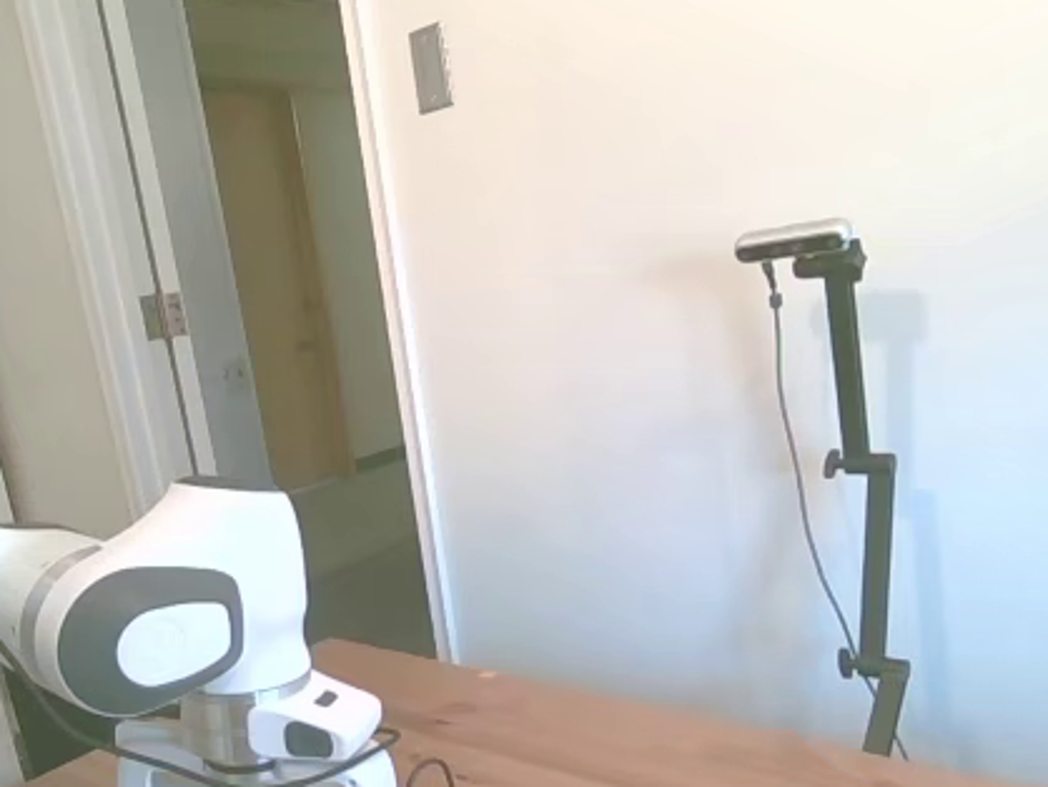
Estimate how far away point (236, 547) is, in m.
0.598
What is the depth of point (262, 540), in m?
0.608
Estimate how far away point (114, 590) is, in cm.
54.0
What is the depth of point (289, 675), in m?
0.633
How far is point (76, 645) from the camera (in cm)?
53.1
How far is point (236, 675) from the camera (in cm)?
61.6
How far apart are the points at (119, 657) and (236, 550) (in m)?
0.097
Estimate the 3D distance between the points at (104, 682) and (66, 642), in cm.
2.9
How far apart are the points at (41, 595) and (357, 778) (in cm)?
21.9
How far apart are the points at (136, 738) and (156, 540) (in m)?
0.176
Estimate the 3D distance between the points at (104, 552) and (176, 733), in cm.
16.9
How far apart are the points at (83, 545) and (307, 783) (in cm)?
20.7
